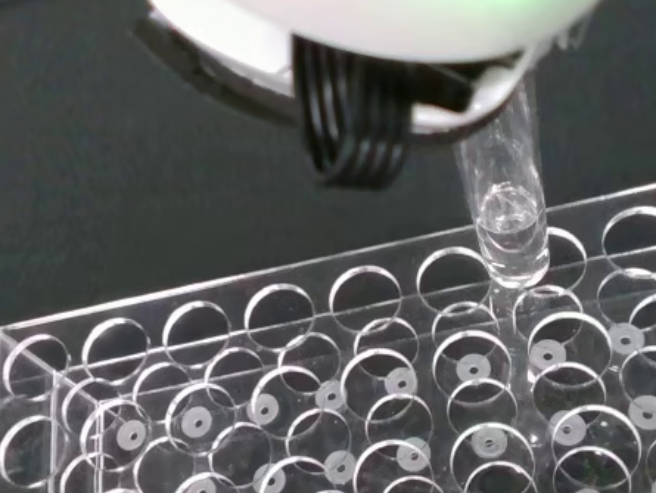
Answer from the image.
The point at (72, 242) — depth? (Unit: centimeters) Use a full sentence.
The distance from the camera to the point at (72, 242) is 35.6 centimeters.
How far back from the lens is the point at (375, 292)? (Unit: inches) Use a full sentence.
From the viewpoint of this photo, the point at (375, 292) is 12.2 inches away.
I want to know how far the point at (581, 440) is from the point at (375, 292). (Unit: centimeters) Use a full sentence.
As the crow flies, the point at (581, 440) to the point at (375, 292) is 8.2 centimeters.
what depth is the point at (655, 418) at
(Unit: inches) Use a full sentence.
The estimated depth of the point at (655, 418) from the camera is 10.7 inches.
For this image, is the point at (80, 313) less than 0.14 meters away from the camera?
no
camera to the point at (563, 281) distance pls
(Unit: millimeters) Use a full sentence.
The range from the camera to the point at (563, 281) is 296 millimeters.
